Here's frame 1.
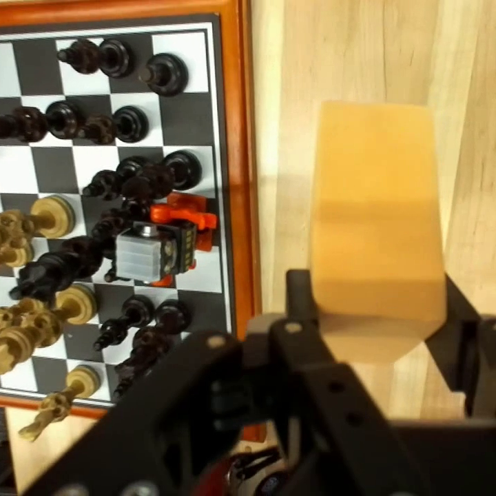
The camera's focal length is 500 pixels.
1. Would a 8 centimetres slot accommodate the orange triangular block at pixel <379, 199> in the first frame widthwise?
Yes
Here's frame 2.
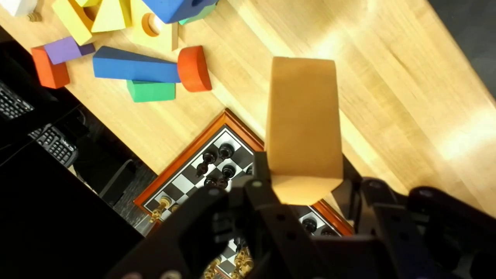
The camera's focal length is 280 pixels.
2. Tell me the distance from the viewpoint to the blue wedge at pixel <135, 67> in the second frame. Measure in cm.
Roughly 49.3 centimetres
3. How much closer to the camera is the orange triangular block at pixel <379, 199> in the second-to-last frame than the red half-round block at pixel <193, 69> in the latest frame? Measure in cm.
31.5 centimetres
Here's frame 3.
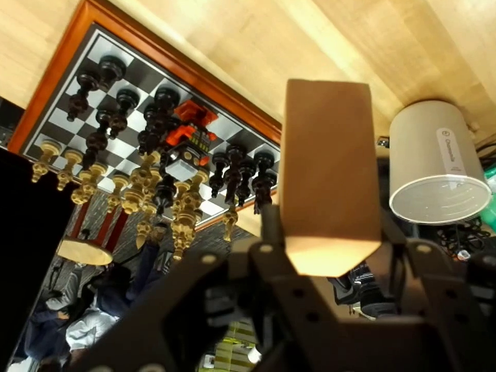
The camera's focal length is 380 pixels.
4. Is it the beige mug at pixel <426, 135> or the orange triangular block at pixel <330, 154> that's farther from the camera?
The beige mug
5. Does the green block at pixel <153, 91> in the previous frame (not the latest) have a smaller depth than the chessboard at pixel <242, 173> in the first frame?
No
